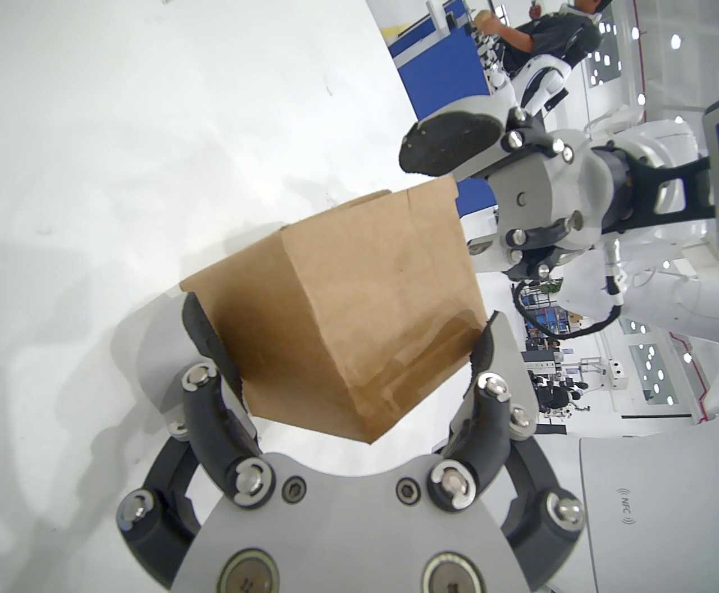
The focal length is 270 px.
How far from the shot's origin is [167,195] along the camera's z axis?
5.04 inches

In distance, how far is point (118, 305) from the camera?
4.15 inches

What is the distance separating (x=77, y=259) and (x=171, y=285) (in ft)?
0.115

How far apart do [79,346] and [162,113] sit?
0.394 ft

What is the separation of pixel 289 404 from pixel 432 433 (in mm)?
277

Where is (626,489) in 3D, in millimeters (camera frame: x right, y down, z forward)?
(322, 218, 277)

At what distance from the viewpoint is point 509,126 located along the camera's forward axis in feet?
0.457

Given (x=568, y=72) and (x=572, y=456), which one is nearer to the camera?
(x=572, y=456)

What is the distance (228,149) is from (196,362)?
0.142 meters

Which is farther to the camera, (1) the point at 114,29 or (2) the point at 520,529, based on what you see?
(1) the point at 114,29

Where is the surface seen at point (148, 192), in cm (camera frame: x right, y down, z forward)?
(-9.4, -5.2, 12.1)

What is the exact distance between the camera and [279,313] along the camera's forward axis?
9.0 cm

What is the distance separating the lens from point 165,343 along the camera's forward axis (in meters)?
0.076

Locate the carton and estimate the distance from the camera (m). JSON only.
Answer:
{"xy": [359, 314], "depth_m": 0.088}

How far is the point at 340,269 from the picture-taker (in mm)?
84

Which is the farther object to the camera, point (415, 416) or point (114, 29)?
point (415, 416)

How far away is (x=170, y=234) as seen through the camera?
0.415ft

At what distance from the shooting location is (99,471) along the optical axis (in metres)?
0.091
